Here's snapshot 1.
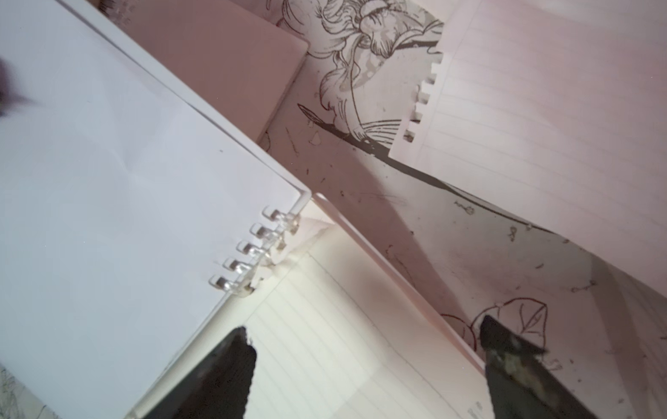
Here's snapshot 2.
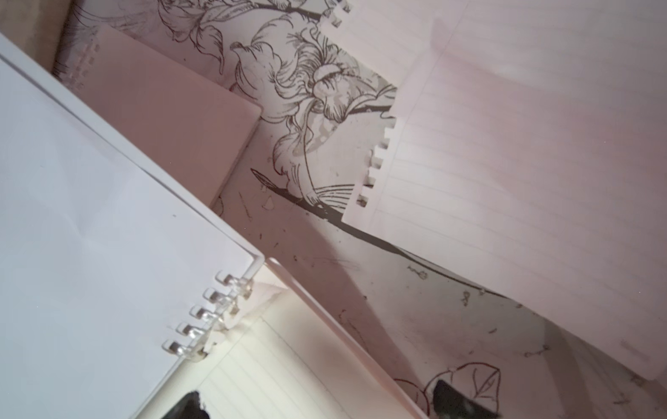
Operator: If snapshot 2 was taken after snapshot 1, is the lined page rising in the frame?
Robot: no
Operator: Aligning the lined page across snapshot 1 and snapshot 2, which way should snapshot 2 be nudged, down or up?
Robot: up
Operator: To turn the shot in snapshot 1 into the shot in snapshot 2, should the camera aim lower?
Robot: no
